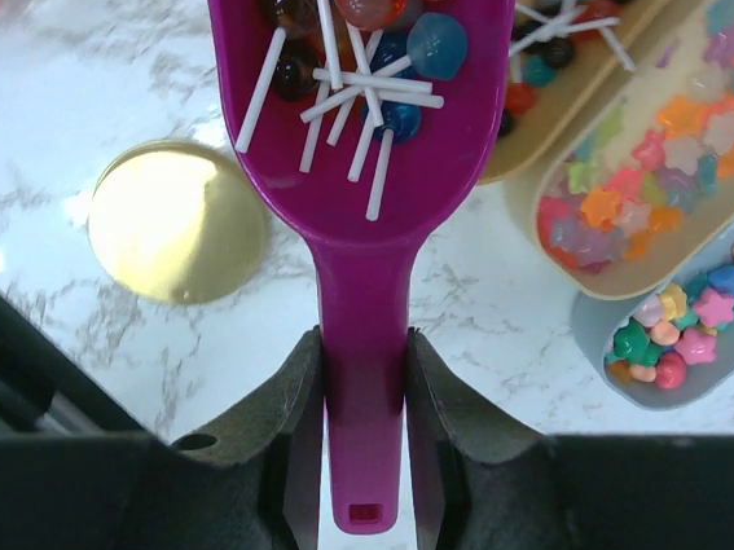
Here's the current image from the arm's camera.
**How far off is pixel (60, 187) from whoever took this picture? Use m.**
0.24 meters

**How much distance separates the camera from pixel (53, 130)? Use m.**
0.23 meters

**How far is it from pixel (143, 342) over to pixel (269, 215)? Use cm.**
11 centimeters

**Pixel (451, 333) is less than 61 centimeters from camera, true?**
yes

